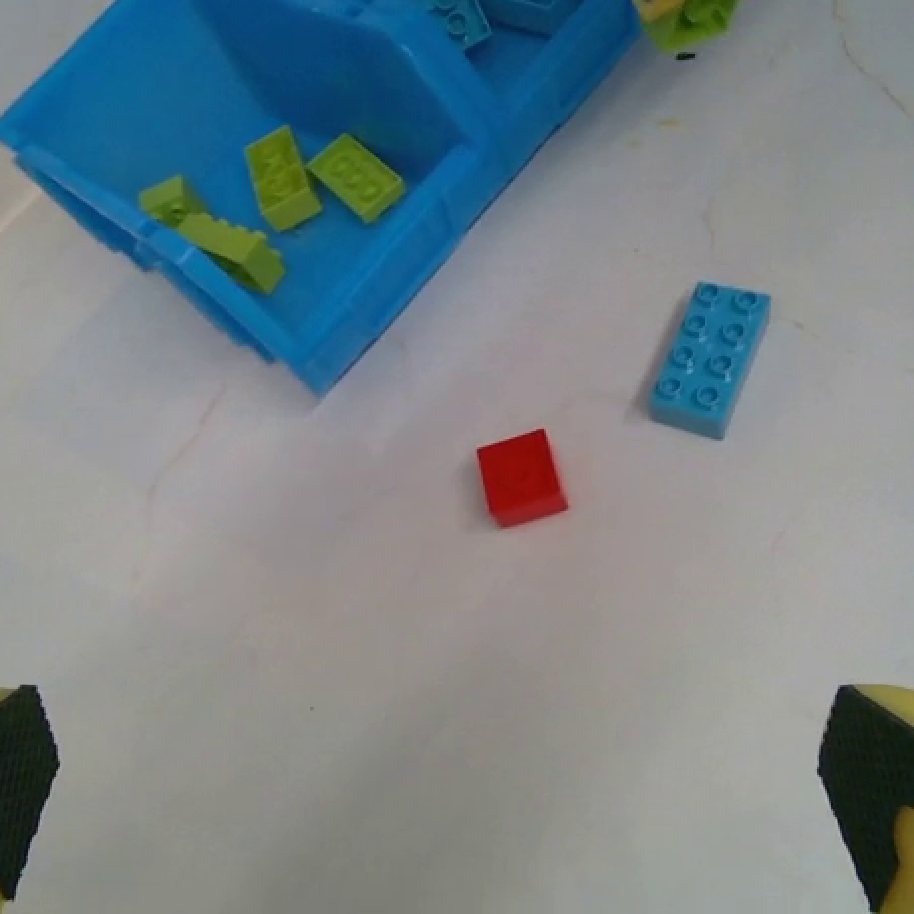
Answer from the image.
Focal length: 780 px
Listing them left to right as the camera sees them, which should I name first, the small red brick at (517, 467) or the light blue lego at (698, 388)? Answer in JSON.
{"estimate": "the small red brick"}
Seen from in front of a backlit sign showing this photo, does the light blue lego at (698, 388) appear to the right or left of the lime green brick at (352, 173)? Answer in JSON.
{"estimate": "right"}
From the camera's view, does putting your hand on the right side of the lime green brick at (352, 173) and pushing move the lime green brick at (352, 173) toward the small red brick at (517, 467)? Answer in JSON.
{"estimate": "no"}
